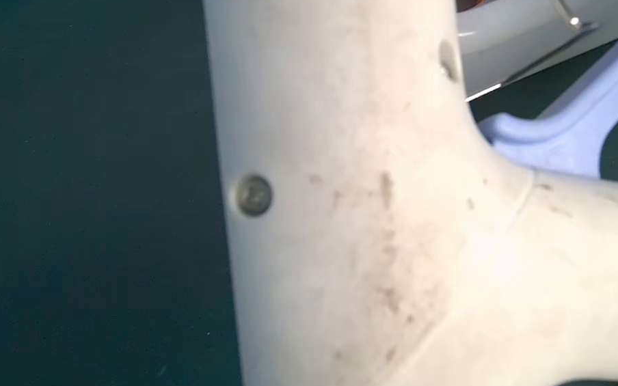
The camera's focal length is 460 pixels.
Query: Would you say pixel 146,313 or pixel 275,212 is farther from the camera?
[A] pixel 275,212 [B] pixel 146,313
Result: B
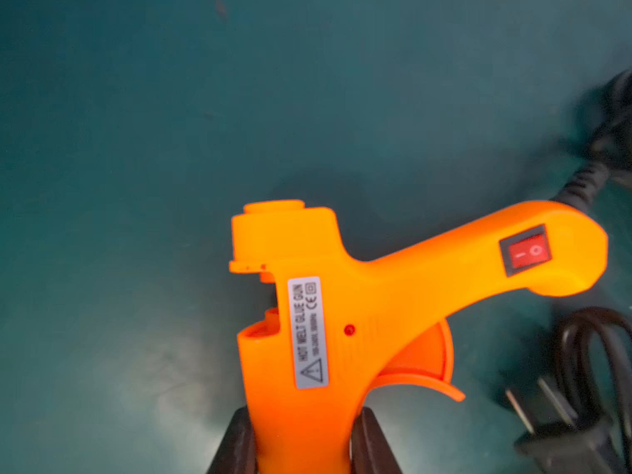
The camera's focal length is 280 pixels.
Query: Would you say pixel 224,48 or pixel 357,352 is farther from the camera?
[A] pixel 357,352 [B] pixel 224,48
Result: B
